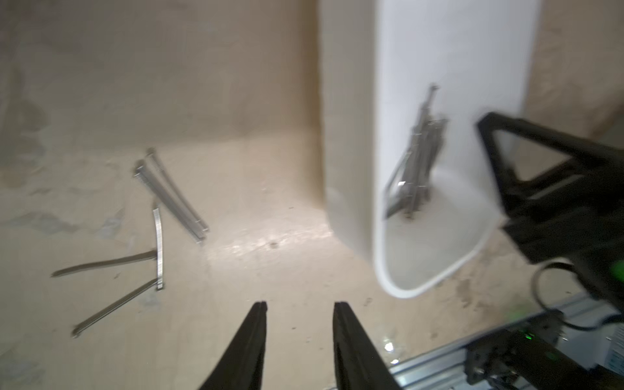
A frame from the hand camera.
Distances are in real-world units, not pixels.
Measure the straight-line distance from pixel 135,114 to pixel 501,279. 47.5 centimetres
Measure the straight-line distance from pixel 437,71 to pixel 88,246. 33.3 centimetres
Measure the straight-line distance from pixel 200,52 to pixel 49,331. 24.1 centimetres
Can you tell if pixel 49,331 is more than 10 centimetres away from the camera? yes
